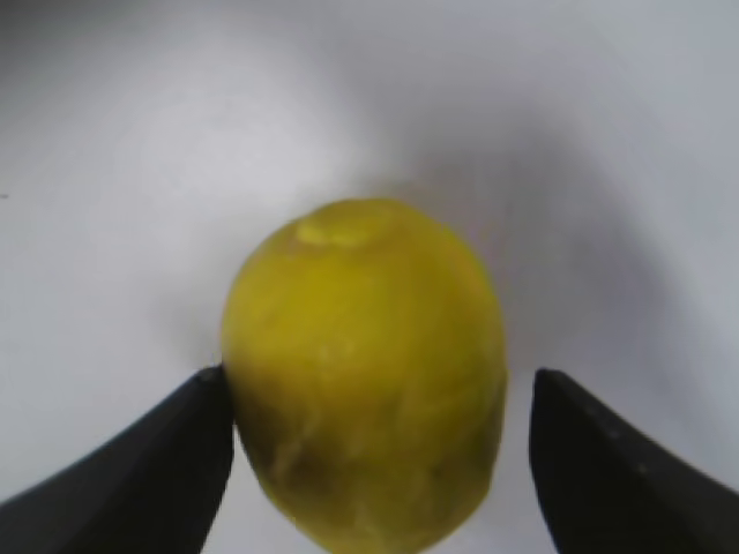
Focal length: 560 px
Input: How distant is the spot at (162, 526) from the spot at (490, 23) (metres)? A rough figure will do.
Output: 0.12 m.
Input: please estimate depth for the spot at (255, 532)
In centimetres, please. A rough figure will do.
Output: 16 cm.
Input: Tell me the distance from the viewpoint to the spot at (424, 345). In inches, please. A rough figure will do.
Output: 4 in.
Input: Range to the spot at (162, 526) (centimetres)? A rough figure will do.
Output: 9 cm.
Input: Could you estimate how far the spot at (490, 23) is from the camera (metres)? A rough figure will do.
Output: 0.14 m.
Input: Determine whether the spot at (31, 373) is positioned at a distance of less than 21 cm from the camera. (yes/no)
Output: Yes.
